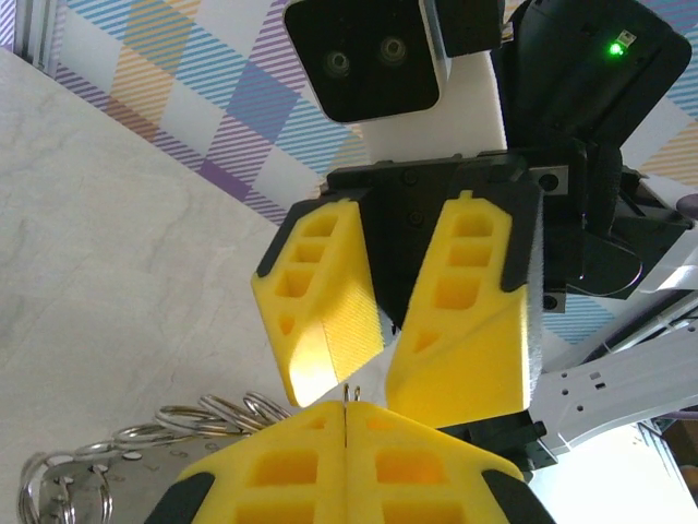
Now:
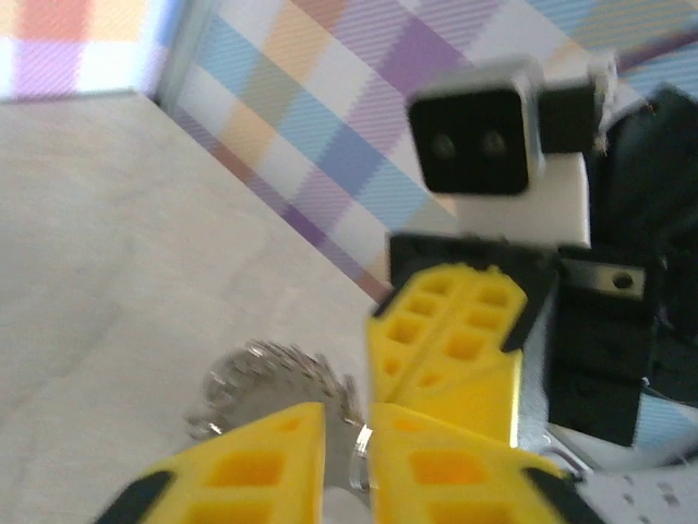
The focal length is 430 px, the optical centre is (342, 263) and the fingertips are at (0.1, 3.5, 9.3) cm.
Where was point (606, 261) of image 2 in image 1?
[533, 165]
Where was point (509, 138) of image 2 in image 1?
[410, 42]
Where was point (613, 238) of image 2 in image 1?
[528, 138]
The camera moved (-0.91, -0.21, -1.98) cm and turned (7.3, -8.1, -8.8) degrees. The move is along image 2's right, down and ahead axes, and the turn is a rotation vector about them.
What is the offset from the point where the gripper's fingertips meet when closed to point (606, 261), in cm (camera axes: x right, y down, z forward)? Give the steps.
Match in image 1: (533, 165)
Lens distortion: small, but the point shifts too little to triangulate reliably
Depth ≈ 15.1 cm
Right of the camera = (x - centre x) × depth / focal length = (606 - 342) × 15.1 / 430 = 9.3 cm
Down from the camera = (y - centre y) × depth / focal length = (261 - 263) × 15.1 / 430 = -0.1 cm
Offset = (right, down, depth) - fingertips = (9.3, -0.1, 15.1) - (0.1, 3.5, 9.3) = (9.2, -3.6, 5.8) cm
Is that point where the fingertips would close? no
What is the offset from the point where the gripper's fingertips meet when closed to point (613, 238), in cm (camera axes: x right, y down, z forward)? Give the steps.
Match in image 1: (528, 138)
Lens distortion: too large to triangulate
Depth ≈ 19.5 cm
Right of the camera = (x - centre x) × depth / focal length = (613 - 342) × 19.5 / 430 = 12.3 cm
Down from the camera = (y - centre y) × depth / focal length = (238 - 263) × 19.5 / 430 = -1.1 cm
Offset = (right, down, depth) - fingertips = (12.3, -1.1, 19.5) - (0.1, 3.5, 9.3) = (12.2, -4.6, 10.2) cm
Is that point where the fingertips would close? no
